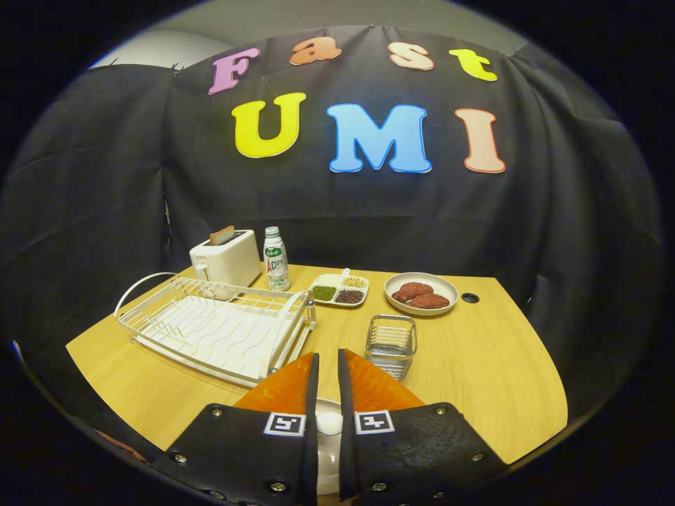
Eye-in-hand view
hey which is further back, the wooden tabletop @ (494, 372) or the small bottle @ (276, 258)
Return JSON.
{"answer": "small bottle"}
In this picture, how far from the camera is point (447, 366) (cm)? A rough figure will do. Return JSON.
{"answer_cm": 32}
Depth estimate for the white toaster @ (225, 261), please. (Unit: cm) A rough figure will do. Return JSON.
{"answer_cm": 52}
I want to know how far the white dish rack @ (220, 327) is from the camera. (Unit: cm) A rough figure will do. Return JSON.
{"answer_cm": 44}
